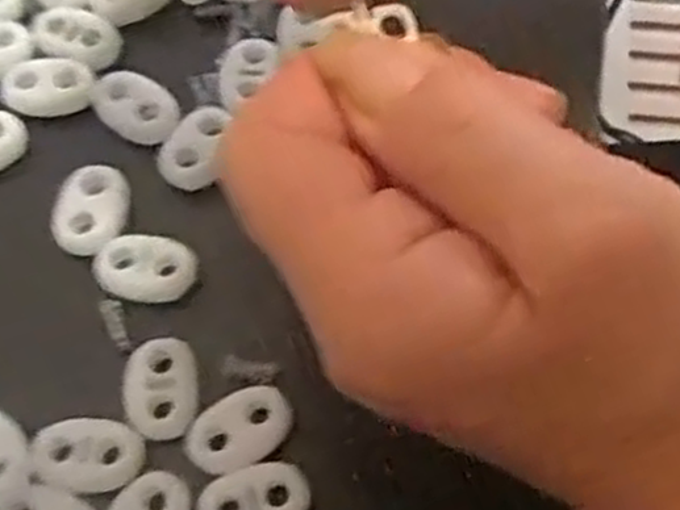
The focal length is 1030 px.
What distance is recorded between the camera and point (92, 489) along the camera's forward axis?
0.219m

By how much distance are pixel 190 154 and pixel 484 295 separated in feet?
0.368

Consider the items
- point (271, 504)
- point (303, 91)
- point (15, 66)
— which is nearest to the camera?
point (303, 91)

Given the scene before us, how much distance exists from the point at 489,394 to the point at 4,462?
11.1 cm

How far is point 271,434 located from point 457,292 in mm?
76

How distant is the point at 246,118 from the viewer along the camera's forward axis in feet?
0.593

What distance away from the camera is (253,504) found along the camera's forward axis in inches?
8.39

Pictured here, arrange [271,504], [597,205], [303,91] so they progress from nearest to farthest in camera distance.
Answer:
1. [597,205]
2. [303,91]
3. [271,504]

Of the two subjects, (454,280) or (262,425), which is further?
(262,425)

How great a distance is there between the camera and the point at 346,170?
0.176m

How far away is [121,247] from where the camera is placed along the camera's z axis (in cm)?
24.1

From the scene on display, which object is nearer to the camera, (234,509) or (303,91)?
(303,91)

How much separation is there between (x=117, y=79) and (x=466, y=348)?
0.141m

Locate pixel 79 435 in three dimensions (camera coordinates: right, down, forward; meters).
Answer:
(-0.055, 0.038, 0.221)

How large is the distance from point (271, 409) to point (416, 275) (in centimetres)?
7.4

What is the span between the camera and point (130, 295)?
0.783 ft

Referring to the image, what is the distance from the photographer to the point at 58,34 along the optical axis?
0.272 metres

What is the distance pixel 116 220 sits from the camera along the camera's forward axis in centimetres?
24.6

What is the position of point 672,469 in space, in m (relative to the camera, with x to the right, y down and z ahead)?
(0.053, 0.034, 0.159)

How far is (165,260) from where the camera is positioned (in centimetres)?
23.9

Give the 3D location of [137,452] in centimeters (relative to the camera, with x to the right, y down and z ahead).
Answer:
(-4.3, 4.2, 22.2)

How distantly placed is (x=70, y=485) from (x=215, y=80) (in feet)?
0.347
